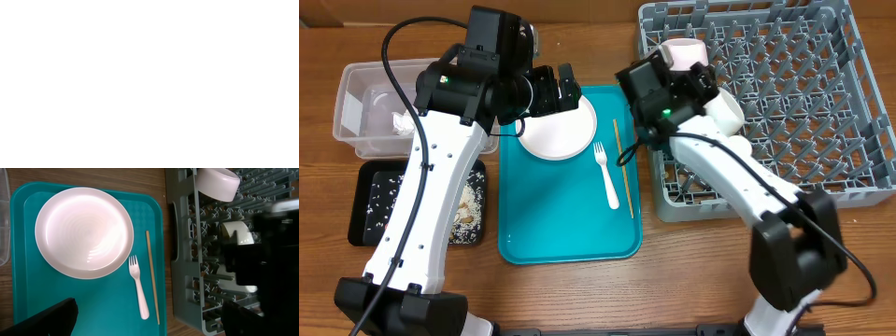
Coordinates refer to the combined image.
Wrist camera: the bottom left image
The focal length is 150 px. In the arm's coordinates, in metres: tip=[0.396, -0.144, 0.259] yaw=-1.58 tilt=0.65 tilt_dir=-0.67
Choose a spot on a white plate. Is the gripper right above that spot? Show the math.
White plate: pixel (84, 232)
Going straight down, the gripper lands at: (99, 272)
Offset right in the image ≈ -0.032 m
Offset up in the image ≈ 0.083 m
Image right, in the arm's axes = (cos(yaw), sin(yaw)) = (cos(-1.58), sin(-1.58)) = (-0.009, -1.000)
Image up, in the arm's axes = (-sin(yaw), cos(yaw)) = (1.000, -0.009)
Move = offset right · image right + offset up · image up = -0.032 · (-0.009, -1.000) + 0.083 · (1.000, -0.009) = (0.083, 0.031) m
New position = tip + move = (0.396, -0.144) + (0.083, 0.031) = (0.479, -0.113) m
Length of the move = √(0.083² + 0.031²) = 0.089 m
Lined up (within 0.02 m)? 0.089 ≥ 0.02, so no
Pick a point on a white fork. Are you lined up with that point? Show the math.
White fork: pixel (138, 287)
Going straight down, the gripper lands at: (99, 272)
Offset right in the image ≈ 0.090 m
Offset up in the image ≈ -0.038 m
Image right, in the arm's axes = (cos(yaw), sin(yaw)) = (cos(-1.58), sin(-1.58)) = (-0.009, -1.000)
Image up, in the arm's axes = (-sin(yaw), cos(yaw)) = (1.000, -0.009)
Move = offset right · image right + offset up · image up = 0.090 · (-0.009, -1.000) + (-0.038) · (1.000, -0.009) = (-0.039, -0.090) m
New position = tip + move = (0.396, -0.144) + (-0.039, -0.090) = (0.357, -0.234) m
Length of the move = √((-0.039)² + (-0.090)²) = 0.098 m
Lined up (within 0.02 m)? 0.098 ≥ 0.02, so no
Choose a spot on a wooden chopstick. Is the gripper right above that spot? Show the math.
Wooden chopstick: pixel (152, 277)
Going straight down, the gripper lands at: (99, 272)
Offset right in the image ≈ 0.128 m
Offset up in the image ≈ -0.019 m
Image right, in the arm's axes = (cos(yaw), sin(yaw)) = (cos(-1.58), sin(-1.58)) = (-0.009, -1.000)
Image up, in the arm's axes = (-sin(yaw), cos(yaw)) = (1.000, -0.009)
Move = offset right · image right + offset up · image up = 0.128 · (-0.009, -1.000) + (-0.019) · (1.000, -0.009) = (-0.020, -0.128) m
New position = tip + move = (0.396, -0.144) + (-0.020, -0.128) = (0.376, -0.272) m
Length of the move = √((-0.020)² + (-0.128)²) = 0.130 m
Lined up (within 0.02 m)? 0.130 ≥ 0.02, so no
